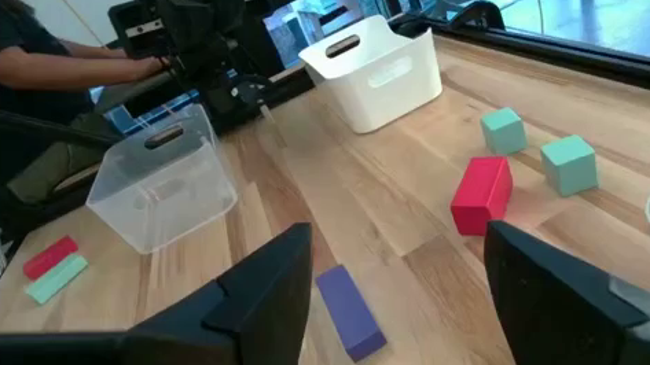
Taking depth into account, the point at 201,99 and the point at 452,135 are 46.2cm apart.
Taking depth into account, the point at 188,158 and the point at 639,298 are 45.7cm apart.
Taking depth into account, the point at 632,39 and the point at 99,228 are 268.3cm apart.
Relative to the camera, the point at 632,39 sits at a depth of 223.8cm.
